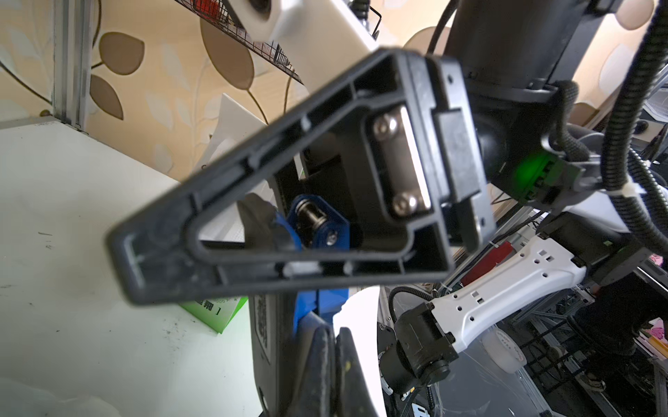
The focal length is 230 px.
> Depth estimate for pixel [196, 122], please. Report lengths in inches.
20.9 inches.
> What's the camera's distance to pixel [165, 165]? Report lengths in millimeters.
574 millimeters.
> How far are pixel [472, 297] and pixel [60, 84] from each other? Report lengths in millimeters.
834 millimeters.
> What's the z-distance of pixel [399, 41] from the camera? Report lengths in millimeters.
460 millimeters.
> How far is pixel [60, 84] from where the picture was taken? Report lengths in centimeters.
46.4 centimeters.
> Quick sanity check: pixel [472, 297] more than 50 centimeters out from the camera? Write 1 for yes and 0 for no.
0
